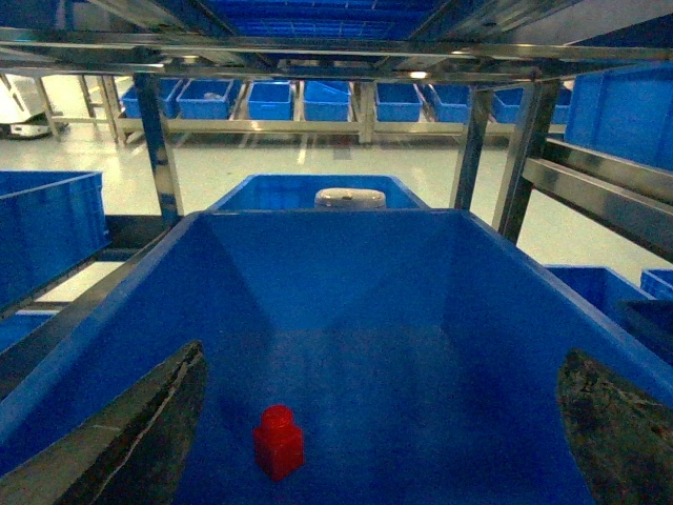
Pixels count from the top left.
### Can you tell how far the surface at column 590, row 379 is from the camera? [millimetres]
That's 87 mm.

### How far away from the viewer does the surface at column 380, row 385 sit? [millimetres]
Around 481 mm.

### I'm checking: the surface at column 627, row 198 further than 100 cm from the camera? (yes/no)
No

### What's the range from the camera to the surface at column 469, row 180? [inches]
Its depth is about 36.3 in.

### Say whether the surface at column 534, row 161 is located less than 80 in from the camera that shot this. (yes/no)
Yes

